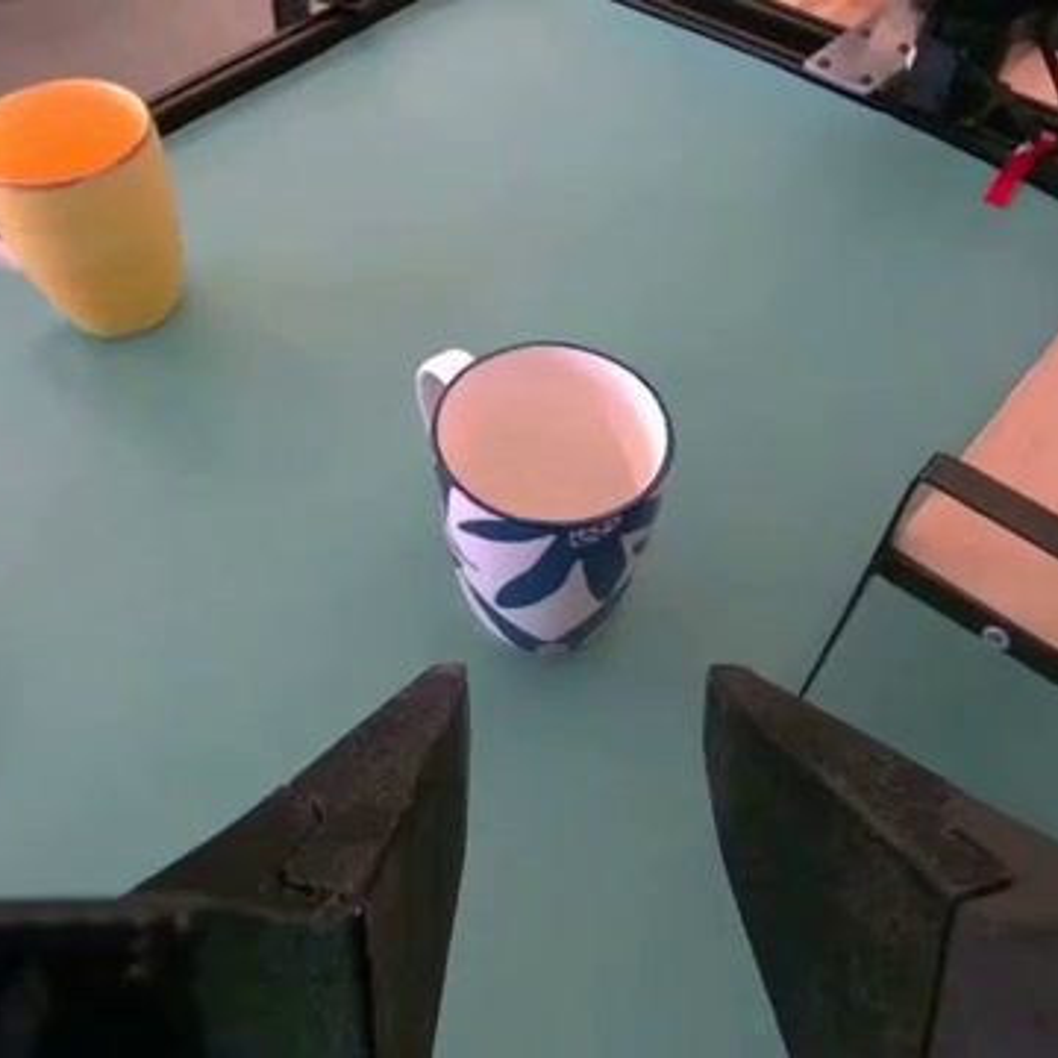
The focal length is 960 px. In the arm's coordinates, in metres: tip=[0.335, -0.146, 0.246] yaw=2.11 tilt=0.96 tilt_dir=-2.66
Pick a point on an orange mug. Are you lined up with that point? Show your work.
Orange mug: pixel (77, 201)
Spot straight below the gripper: (483, 1031)
Offset right in the picture ~ -0.189 m
Offset up in the picture ~ 0.323 m
Picture right, in the arm's axes = (cos(yaw), sin(yaw)) = (cos(2.11), sin(2.11)) = (-0.513, 0.858)
Picture up, in the arm's axes = (-sin(yaw), cos(yaw)) = (-0.858, -0.513)
Move = offset right * picture right + offset up * picture up = -0.189 * (-0.513, 0.858) + 0.323 * (-0.858, -0.513) = (-0.180, -0.328) m
Target = tip + move = (0.335, -0.146) + (-0.180, -0.328) = (0.155, -0.474) m
Length of the move = sqrt((-0.180)**2 + (-0.328)**2) = 0.374 m
Lined up (within 0.02 m)? 0.374 >= 0.02, so no
